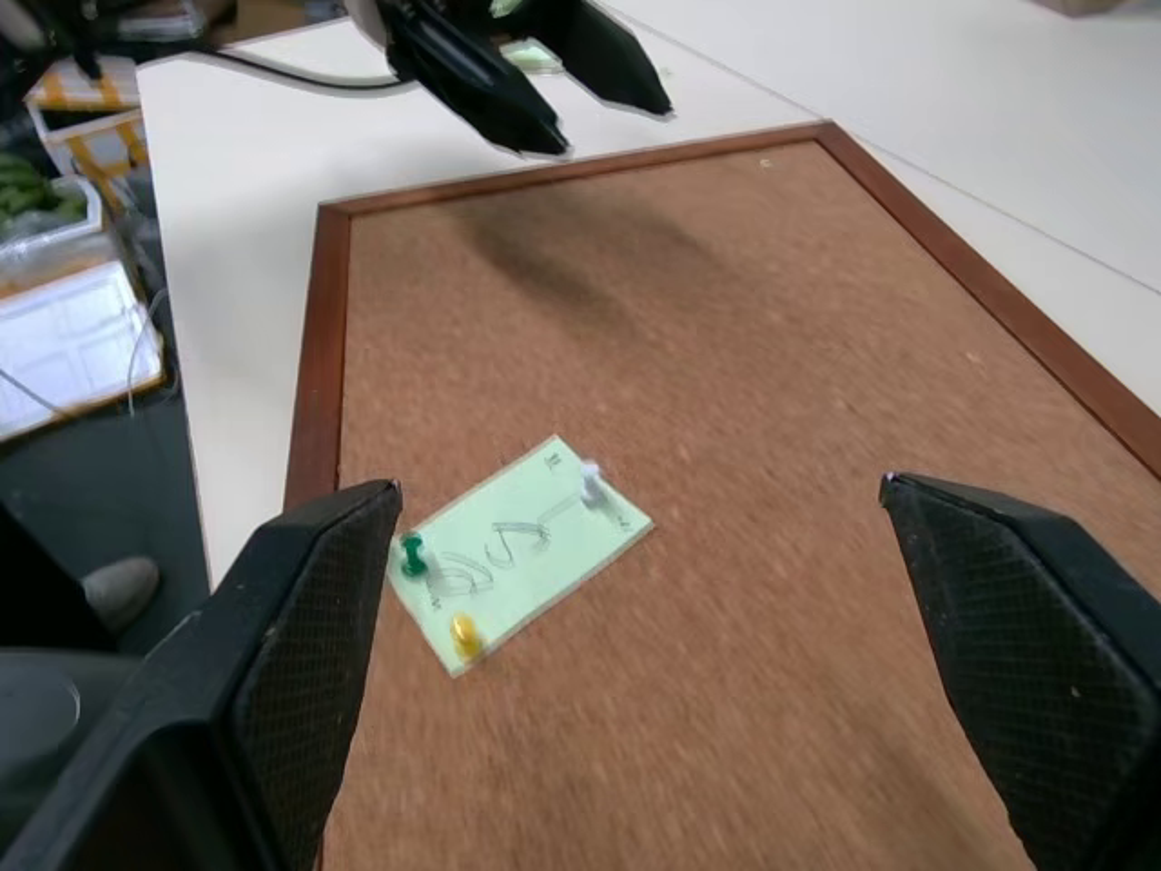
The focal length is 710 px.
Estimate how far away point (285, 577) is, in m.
0.070
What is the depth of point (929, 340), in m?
0.274
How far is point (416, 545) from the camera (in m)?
0.214
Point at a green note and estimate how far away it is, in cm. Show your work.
Pixel: (514, 545)
Edge pixels: (414, 616), (580, 496)
Span in the image = sqrt((580 - 414)^2 + (616 - 496)^2) = 205 px
Actual span ≈ 6.3 cm
Distance from the camera = focal length * actual span / span in the image = 710 * 6.3 / 205 = 21.8 cm
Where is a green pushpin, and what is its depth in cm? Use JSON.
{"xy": [412, 543], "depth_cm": 21.3}
